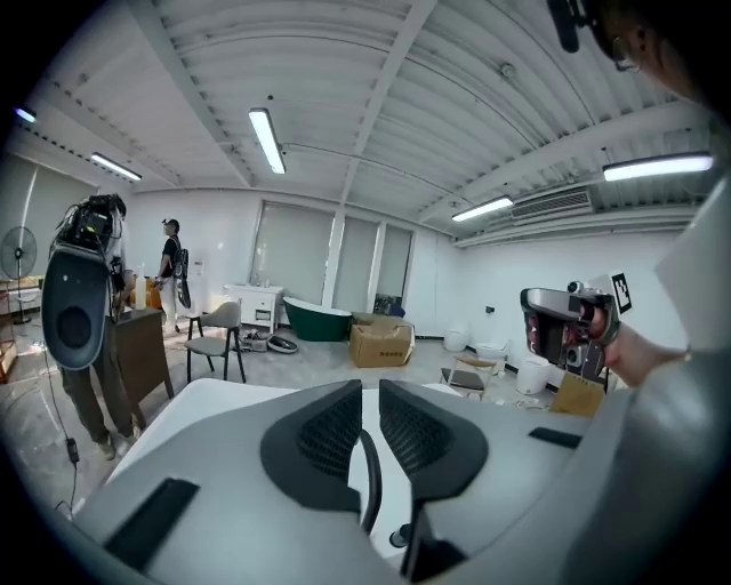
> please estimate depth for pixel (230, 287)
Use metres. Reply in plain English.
The camera is 2.60 meters from pixel (230, 287).
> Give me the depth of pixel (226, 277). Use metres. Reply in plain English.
It's 2.96 meters away.
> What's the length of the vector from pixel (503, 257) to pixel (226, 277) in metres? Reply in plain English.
Around 5.75 meters, point to point.
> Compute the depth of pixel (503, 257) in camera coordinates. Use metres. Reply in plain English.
3.09 meters from the camera.
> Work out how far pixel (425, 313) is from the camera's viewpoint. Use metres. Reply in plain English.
Its depth is about 4.14 meters.
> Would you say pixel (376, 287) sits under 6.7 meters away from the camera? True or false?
true
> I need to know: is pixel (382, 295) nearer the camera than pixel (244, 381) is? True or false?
false
